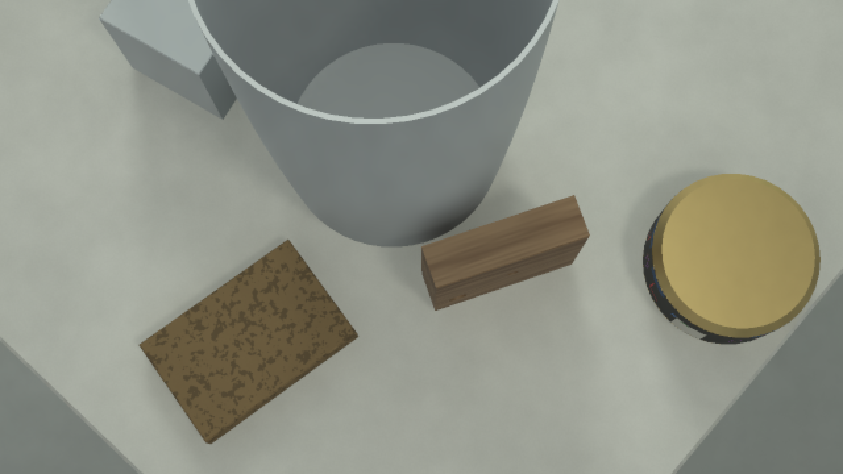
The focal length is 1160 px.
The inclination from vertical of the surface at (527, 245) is 90°.
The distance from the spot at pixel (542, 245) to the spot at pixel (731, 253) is 0.104 meters.
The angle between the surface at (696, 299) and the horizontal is 0°.
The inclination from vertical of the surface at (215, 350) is 90°.
